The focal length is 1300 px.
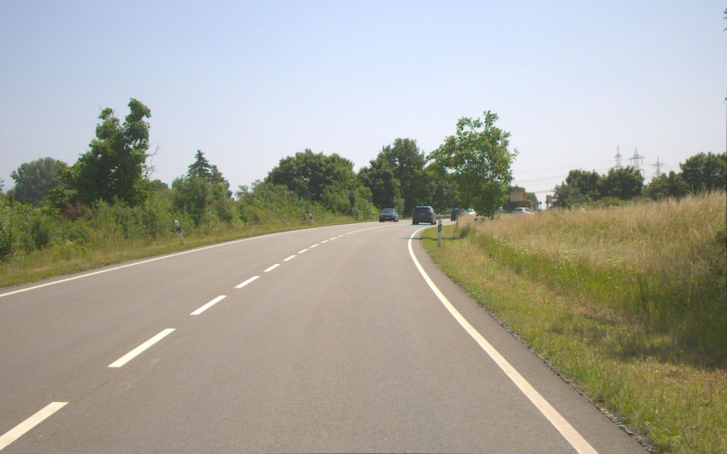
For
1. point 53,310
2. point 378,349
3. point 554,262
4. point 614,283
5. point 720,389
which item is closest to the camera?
point 720,389

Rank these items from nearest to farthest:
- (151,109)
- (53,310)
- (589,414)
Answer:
(589,414) < (53,310) < (151,109)

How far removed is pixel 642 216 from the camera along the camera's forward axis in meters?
32.4

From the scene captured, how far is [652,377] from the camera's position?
11.6 meters

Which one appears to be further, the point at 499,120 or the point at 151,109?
the point at 499,120

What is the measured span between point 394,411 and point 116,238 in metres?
32.7

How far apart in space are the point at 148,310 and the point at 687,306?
7.37 meters

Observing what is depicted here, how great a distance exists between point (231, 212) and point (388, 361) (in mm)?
66761

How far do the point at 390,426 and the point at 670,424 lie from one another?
1.99 m

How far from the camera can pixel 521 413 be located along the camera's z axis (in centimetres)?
951

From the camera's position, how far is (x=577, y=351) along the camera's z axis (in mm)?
13589

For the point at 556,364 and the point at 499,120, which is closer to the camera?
the point at 556,364

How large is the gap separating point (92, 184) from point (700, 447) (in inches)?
1927

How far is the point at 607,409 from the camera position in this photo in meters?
9.93

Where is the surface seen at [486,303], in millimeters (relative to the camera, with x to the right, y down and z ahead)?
(1935, 1249, 20003)

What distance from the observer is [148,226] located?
50.9m

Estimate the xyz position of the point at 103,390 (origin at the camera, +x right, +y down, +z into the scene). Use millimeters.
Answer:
(-2080, 1346, 10467)

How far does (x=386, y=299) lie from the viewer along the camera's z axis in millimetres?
20636

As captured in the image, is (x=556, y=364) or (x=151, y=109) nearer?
(x=556, y=364)

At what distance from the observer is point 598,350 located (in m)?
13.6

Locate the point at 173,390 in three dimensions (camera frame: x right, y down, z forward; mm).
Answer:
(-1505, 1343, 10429)

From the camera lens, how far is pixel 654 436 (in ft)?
28.8

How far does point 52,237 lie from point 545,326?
2380cm
